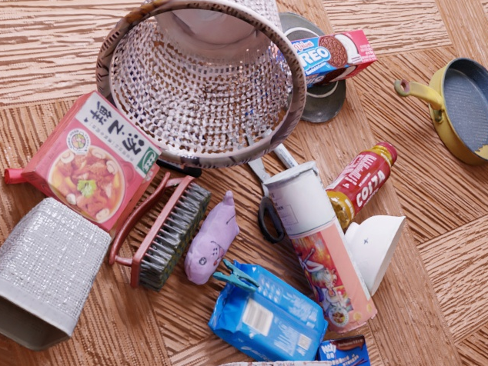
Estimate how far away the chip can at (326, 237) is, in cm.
90.6
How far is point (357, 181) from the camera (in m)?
0.98
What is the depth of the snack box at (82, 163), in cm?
75.7
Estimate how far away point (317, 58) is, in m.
0.96
